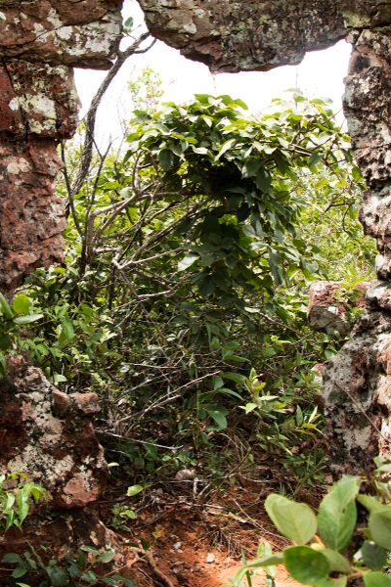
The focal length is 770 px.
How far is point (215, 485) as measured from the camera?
3.86m

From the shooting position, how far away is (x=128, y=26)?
137 inches

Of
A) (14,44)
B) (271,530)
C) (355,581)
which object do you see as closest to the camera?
(355,581)

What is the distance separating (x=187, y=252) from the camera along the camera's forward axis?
3.79 meters

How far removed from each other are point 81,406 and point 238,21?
180 centimetres

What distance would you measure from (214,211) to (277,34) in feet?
2.92

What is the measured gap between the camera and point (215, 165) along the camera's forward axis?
3.59 metres

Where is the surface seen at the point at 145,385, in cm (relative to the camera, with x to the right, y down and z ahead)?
(-26, 46, 393)

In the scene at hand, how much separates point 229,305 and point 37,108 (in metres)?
1.35

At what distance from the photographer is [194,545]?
3.55 metres

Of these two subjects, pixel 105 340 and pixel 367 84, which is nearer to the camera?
pixel 367 84

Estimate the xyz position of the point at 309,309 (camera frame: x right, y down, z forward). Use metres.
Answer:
(0.63, 0.09, 4.29)

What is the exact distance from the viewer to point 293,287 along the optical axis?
180 inches

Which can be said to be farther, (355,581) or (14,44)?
(14,44)

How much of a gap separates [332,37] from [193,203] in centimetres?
128

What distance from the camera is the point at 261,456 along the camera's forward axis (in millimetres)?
4181

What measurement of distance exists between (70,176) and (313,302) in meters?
1.67

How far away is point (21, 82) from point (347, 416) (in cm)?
188

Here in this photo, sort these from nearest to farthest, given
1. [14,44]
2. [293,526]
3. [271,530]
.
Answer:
[293,526] → [14,44] → [271,530]

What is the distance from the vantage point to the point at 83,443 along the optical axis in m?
3.03

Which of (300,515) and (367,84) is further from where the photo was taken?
(367,84)

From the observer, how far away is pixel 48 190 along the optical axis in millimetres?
3301

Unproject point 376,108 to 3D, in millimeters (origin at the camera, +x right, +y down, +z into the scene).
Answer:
(659, -673, 2755)
